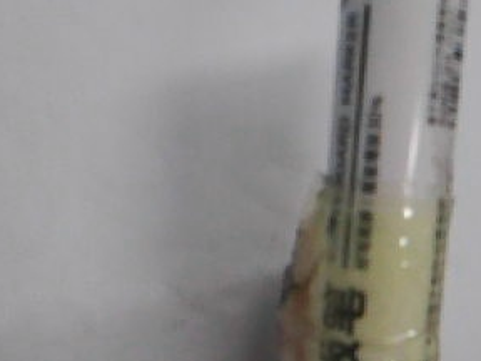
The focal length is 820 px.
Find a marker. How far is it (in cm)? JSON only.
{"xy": [388, 171], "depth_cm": 9.1}
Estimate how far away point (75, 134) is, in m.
0.140
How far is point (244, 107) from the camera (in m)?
0.150
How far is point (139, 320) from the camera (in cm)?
14.5
